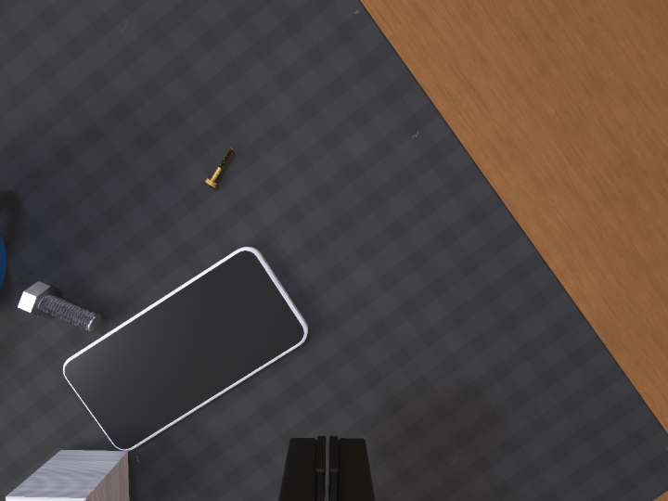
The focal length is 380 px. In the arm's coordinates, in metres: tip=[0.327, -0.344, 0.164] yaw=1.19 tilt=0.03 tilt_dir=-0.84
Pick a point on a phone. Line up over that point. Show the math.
Phone: pixel (186, 349)
Where the gripper would land: (332, 308)
Error right in the picture ~ -0.095 m
Error up in the picture ~ -0.026 m
Picture right, in the arm's axes = (cos(yaw), sin(yaw)) = (cos(1.19), sin(1.19)) = (0.372, 0.928)
Picture up, in the arm's axes = (-sin(yaw), cos(yaw)) = (-0.928, 0.372)
Move = error right * picture right + error up * picture up = -0.095 * (0.372, 0.928) + (-0.026) * (-0.928, 0.372) = (-0.011, -0.098) m
New position = tip + move = (0.327, -0.344) + (-0.011, -0.098) = (0.316, -0.442) m
Length of the move = sqrt((-0.011)**2 + (-0.098)**2) = 0.099 m
Lined up to begin with (within 0.02 m)? 0.099 >= 0.02, so no
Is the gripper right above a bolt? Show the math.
Bolt: pixel (218, 170)
Where the gripper would land: (332, 308)
Error right in the picture ~ -0.074 m
Error up in the picture ~ 0.090 m
Picture right, in the arm's axes = (cos(yaw), sin(yaw)) = (cos(1.19), sin(1.19)) = (0.372, 0.928)
Picture up, in the arm's axes = (-sin(yaw), cos(yaw)) = (-0.928, 0.372)
Move = error right * picture right + error up * picture up = -0.074 * (0.372, 0.928) + 0.090 * (-0.928, 0.372) = (-0.111, -0.035) m
New position = tip + move = (0.327, -0.344) + (-0.111, -0.035) = (0.216, -0.379) m
Length of the move = sqrt((-0.111)**2 + (-0.035)**2) = 0.116 m
Lined up (within 0.02 m)? 0.116 >= 0.02, so no
